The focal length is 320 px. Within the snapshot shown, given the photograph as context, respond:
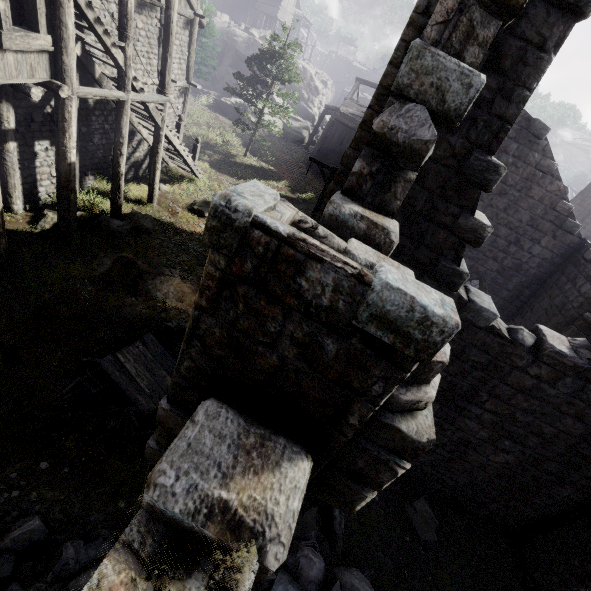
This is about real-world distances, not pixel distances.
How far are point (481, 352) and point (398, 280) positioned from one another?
6.86 meters

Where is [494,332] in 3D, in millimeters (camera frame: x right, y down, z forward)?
(4288, 795, 6960)

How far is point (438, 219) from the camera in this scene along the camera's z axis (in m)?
6.26

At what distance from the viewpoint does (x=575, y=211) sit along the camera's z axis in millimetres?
28907

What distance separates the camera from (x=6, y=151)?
406 inches

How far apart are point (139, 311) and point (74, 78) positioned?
22.6 ft

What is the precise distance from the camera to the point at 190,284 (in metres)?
12.8

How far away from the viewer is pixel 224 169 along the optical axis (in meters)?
22.4

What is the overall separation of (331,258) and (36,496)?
8.30m

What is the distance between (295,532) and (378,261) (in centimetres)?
793

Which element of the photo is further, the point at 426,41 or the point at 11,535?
the point at 11,535

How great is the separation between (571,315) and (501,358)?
7.85 meters

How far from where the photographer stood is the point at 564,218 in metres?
13.5

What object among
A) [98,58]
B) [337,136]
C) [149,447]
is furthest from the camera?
[337,136]

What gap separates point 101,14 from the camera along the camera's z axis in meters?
11.3

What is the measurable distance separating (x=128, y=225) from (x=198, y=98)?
84.4ft

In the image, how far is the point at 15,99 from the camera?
9.91 m

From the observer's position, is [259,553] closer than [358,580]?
Yes

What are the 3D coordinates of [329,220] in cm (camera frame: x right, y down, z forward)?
(33, -72, 309)

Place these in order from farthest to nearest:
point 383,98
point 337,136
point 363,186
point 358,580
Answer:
1. point 337,136
2. point 358,580
3. point 383,98
4. point 363,186

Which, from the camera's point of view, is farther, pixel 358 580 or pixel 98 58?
pixel 98 58

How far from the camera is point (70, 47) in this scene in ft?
28.0

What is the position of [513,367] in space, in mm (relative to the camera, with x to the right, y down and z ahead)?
(4873, 1608, 7221)
